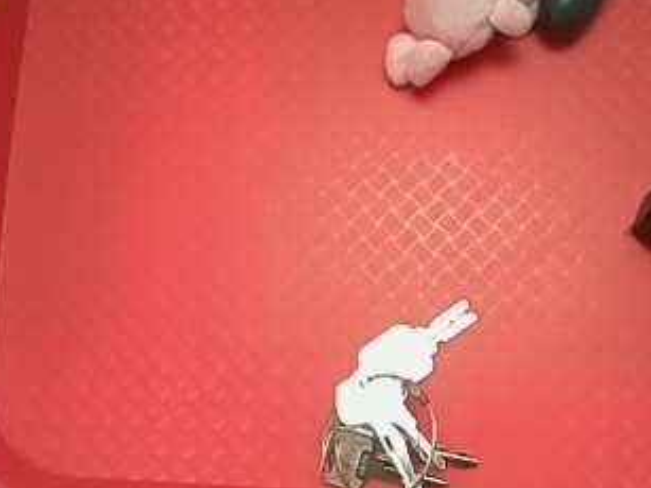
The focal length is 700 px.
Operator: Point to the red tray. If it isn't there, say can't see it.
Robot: <162, 340>
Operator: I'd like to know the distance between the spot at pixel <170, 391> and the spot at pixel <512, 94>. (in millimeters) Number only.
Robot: 205
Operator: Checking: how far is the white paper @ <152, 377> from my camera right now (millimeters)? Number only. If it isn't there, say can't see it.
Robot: can't see it
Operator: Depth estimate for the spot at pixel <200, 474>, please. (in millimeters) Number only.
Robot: 302
